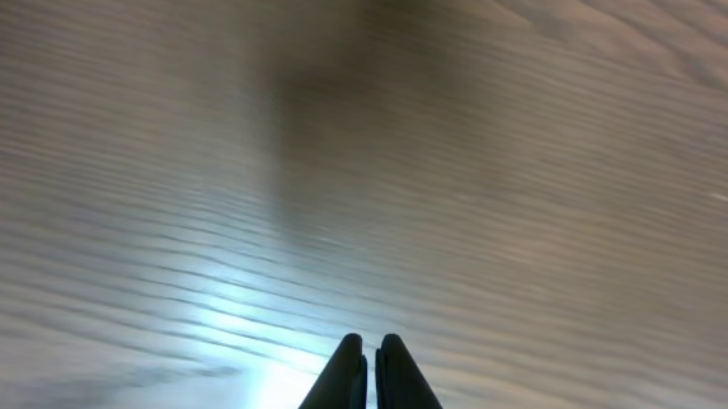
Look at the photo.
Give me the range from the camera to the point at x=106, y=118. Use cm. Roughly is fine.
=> 17 cm
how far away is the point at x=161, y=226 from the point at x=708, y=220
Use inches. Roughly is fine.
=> 11 in
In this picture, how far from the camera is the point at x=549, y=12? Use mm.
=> 193 mm
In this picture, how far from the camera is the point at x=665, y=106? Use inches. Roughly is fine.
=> 8 in
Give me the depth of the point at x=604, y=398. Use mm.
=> 218 mm
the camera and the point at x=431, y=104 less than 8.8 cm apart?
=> no
